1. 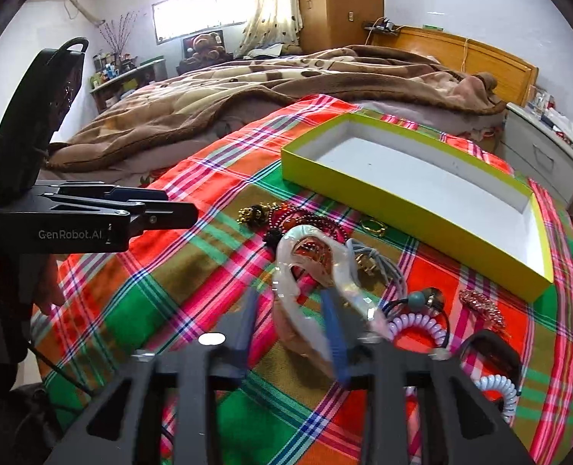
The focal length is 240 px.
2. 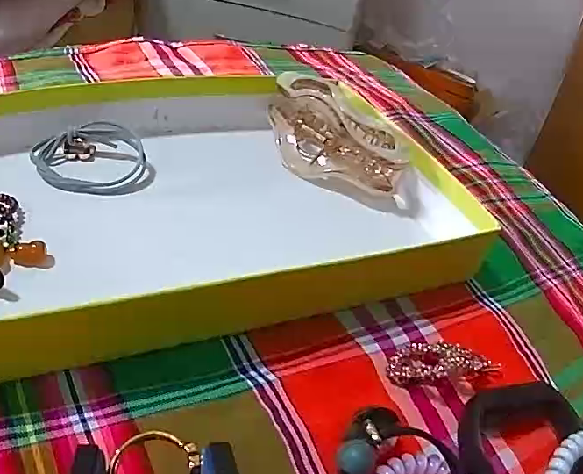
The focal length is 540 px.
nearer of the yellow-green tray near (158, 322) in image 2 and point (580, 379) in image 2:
The yellow-green tray near (158, 322) in image 2
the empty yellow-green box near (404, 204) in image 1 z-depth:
16.0 cm
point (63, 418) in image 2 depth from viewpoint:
14.8 cm
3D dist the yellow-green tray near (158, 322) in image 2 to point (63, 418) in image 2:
4.3 cm
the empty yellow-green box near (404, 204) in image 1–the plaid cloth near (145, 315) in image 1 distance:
20.6 cm
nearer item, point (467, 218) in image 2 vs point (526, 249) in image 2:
Point (467, 218) in image 2
